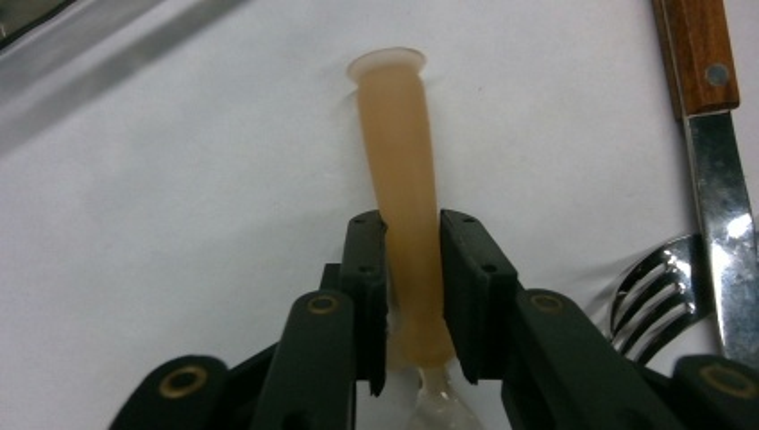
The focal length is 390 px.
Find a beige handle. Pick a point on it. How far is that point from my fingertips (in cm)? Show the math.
Where the fingertips would meet: at (412, 241), depth ≈ 11.4 cm
Beige handle: at (383, 72), depth ≈ 9.7 cm
Ahead = object depth − fingertip depth = 9.7 − 11.4 = -1.7 cm
Right of the fingertips ≈ -0.8 cm
Down from the fingertips ≈ -4.3 cm
Straight-line distance = √(ahead² + right² + down²) = √((-1.7)² + (-0.8)² + (-4.3)²) = 4.7 cm
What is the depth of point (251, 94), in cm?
11.1
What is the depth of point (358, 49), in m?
0.113
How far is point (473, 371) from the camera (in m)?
0.075
